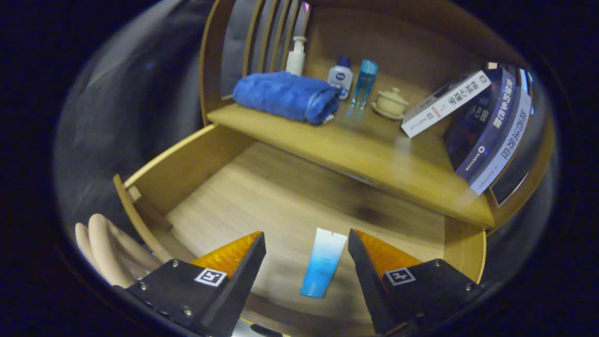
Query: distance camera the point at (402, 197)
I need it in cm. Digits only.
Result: 17.0
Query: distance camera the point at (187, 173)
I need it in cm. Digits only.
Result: 23.9
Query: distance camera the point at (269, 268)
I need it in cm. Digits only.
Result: 18.5
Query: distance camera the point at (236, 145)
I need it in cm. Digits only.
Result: 31.8
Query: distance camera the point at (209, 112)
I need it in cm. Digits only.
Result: 24.5
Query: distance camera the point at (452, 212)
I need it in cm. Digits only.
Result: 14.7
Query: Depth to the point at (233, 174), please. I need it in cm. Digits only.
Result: 29.8
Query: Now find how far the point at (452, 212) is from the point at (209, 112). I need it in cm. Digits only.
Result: 39.7
